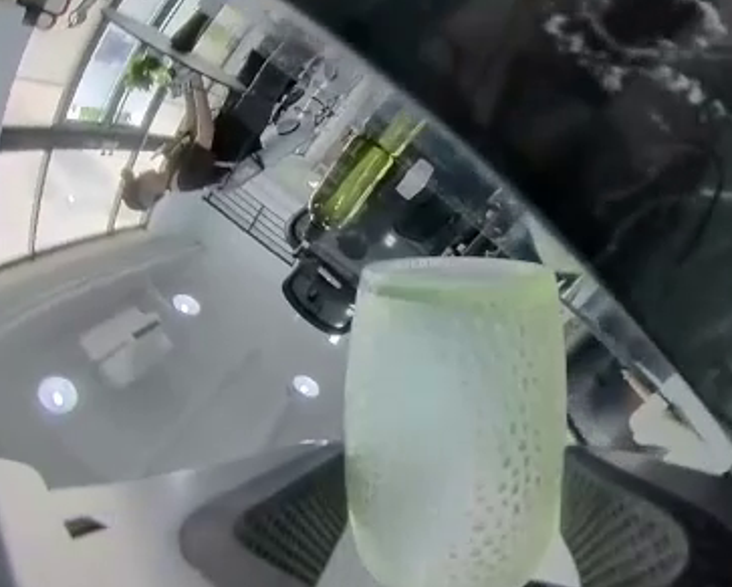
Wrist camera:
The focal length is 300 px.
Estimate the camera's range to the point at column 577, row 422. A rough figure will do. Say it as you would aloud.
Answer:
one hundred eight centimetres
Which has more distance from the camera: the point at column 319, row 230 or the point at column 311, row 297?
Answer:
the point at column 311, row 297
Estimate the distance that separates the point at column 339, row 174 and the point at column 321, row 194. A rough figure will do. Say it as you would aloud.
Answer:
three centimetres
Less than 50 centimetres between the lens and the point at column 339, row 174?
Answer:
yes
